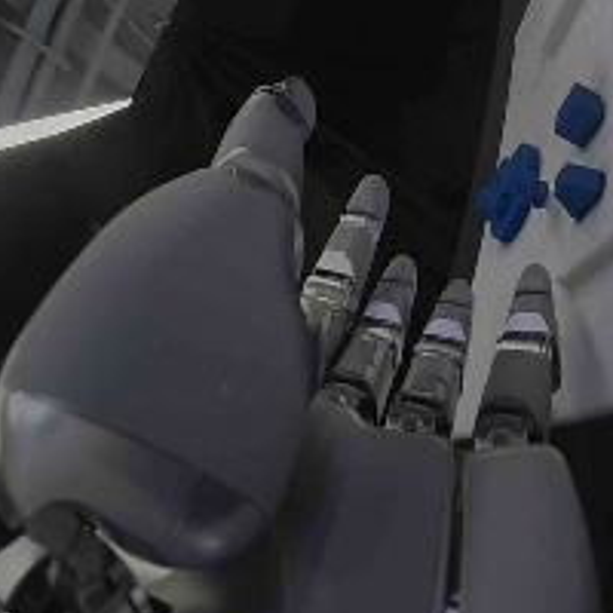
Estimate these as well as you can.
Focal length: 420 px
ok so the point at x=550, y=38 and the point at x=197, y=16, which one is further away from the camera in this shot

The point at x=197, y=16.

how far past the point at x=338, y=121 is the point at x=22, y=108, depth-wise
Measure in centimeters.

81.4 centimetres.

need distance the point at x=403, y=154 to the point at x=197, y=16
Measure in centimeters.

89.7 centimetres.

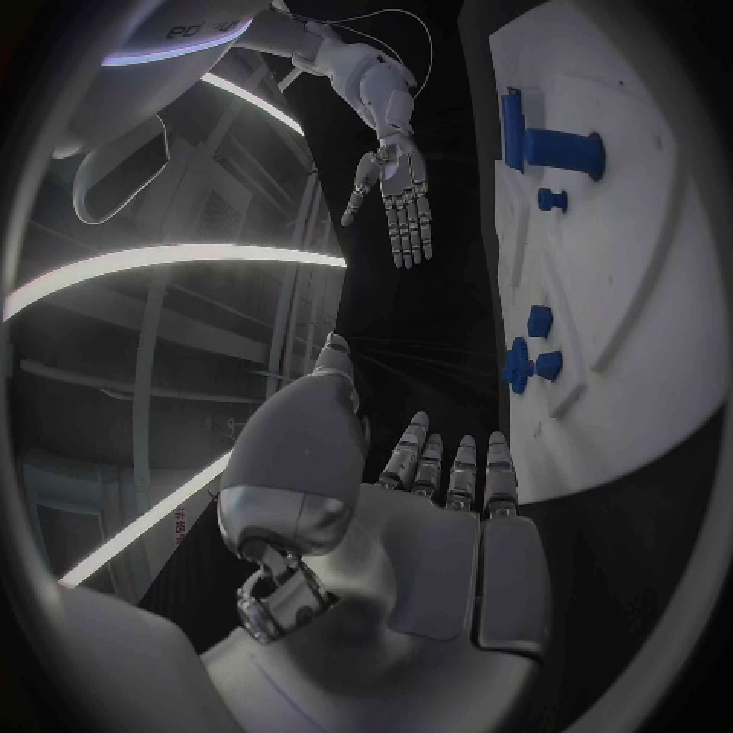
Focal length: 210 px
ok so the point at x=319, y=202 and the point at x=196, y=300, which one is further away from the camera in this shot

The point at x=319, y=202.

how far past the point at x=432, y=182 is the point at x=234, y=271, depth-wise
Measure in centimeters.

113.5 centimetres.

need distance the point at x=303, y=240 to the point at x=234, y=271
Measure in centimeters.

98.0 centimetres.

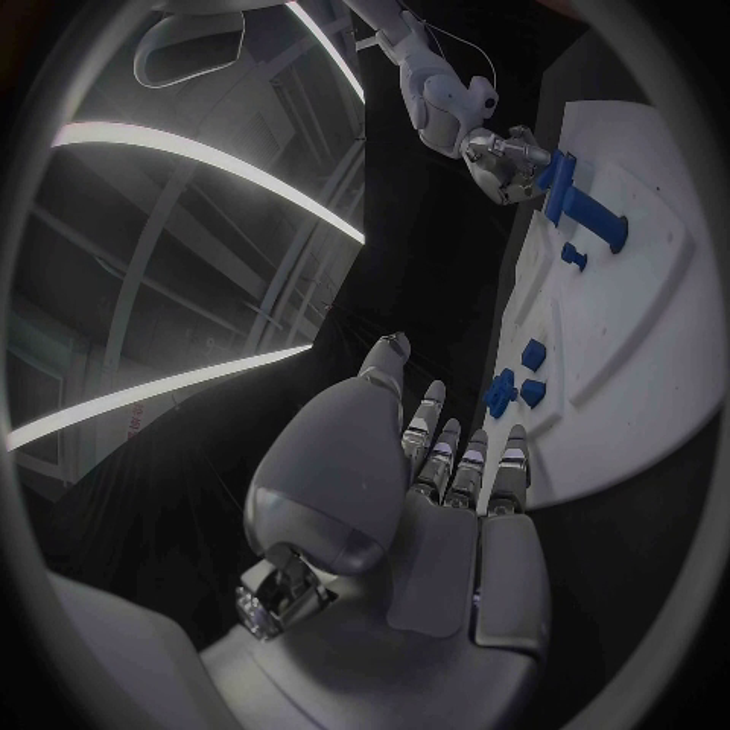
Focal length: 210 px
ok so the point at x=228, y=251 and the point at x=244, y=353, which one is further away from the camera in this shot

The point at x=244, y=353.

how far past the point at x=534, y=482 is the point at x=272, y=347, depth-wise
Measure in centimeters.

237.7 centimetres.

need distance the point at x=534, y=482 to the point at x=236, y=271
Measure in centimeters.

270.1 centimetres.

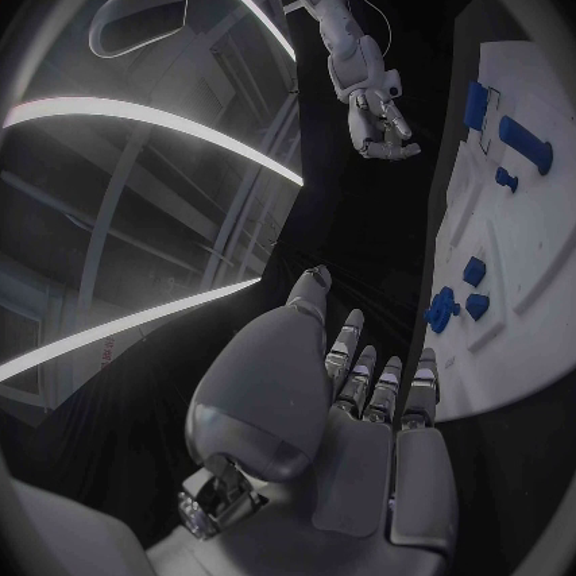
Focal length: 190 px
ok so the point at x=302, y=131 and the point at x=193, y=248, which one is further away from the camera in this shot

The point at x=193, y=248.

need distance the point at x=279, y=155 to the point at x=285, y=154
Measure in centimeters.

8.8 centimetres.

